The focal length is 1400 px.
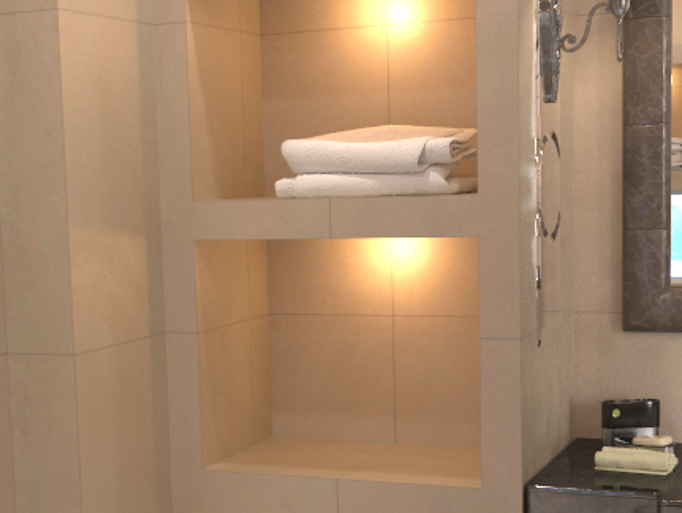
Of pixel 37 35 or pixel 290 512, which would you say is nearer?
pixel 37 35

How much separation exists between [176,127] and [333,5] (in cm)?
50

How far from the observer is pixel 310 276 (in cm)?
324

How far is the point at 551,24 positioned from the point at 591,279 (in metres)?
0.60

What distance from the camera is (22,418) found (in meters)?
2.66

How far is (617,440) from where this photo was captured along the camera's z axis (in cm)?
294

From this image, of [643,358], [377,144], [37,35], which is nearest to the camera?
[37,35]

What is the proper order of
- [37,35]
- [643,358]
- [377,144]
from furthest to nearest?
[643,358] > [377,144] > [37,35]

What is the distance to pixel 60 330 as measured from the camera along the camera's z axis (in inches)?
103

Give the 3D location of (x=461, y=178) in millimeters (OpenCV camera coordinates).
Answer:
(245, -159, 2934)

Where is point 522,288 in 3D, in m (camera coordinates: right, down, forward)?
(0.34, 0.06, 2.70)

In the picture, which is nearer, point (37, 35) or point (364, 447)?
point (37, 35)

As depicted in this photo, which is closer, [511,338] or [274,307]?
[511,338]

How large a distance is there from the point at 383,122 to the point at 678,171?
2.08ft

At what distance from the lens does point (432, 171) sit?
9.12 ft

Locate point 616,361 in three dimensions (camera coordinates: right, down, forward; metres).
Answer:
(0.60, 0.23, 3.13)

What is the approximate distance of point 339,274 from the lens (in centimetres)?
321

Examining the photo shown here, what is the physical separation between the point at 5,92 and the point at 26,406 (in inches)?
23.5

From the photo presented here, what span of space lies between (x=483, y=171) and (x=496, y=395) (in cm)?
43

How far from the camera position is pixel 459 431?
3135 mm

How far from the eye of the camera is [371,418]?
3.21 m

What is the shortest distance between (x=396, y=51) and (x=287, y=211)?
1.68ft

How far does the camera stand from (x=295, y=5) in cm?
321
